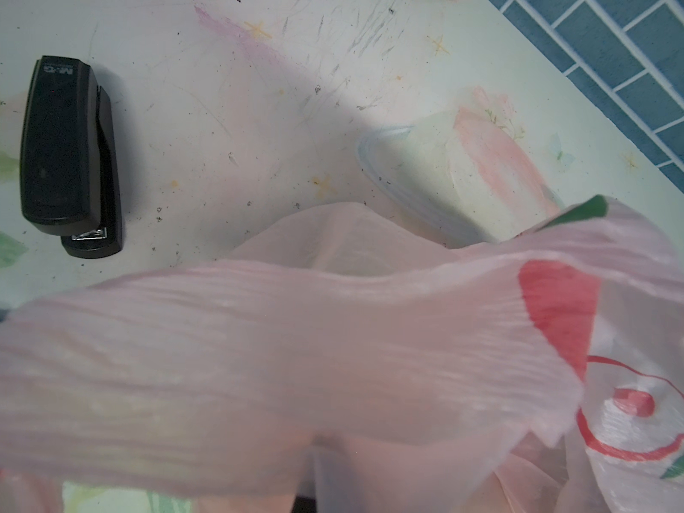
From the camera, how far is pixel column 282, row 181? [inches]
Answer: It's 9.0 in away.
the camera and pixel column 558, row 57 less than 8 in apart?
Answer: no
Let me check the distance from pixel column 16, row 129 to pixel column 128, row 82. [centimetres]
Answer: About 7.0 cm, straight-line.
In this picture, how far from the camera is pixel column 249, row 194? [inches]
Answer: Looks like 8.5 in.
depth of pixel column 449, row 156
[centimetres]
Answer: It's about 30.4 cm away.
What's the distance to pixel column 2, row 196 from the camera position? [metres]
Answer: Close to 0.158 m.
